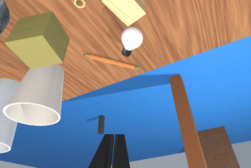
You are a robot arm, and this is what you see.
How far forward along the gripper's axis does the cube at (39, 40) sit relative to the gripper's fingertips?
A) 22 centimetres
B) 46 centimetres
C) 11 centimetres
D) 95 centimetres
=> C
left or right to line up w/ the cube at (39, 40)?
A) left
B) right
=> A
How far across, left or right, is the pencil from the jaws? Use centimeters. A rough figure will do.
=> Left by 2 centimetres.
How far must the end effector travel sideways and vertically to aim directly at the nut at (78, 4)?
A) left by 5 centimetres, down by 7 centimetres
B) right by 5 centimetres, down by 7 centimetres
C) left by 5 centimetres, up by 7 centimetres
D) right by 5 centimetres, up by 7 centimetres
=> C
